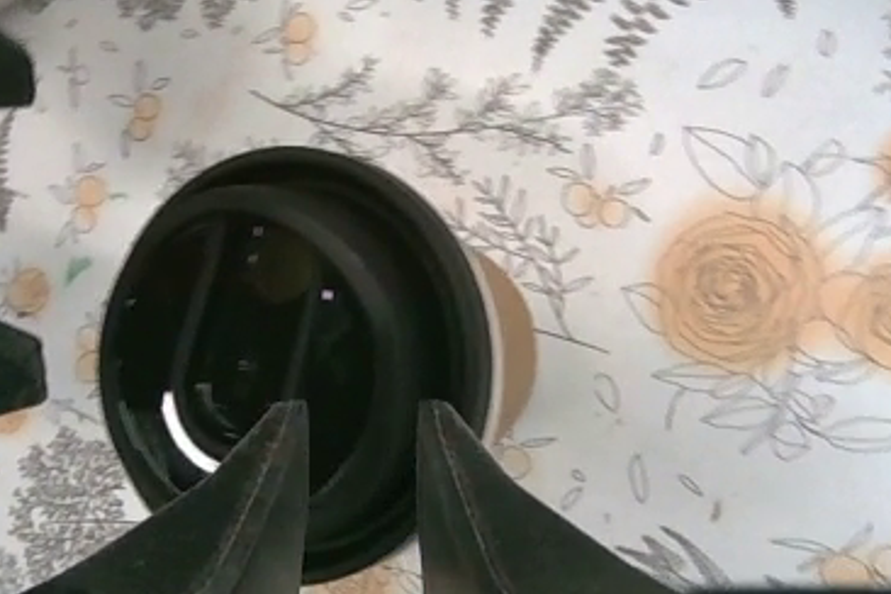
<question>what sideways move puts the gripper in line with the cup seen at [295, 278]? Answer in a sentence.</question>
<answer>The side offset from the fingertips to the cup seen at [295, 278] works out to 0.012 meters left.</answer>
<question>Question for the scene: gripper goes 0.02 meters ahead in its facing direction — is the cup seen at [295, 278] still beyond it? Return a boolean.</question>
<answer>True</answer>
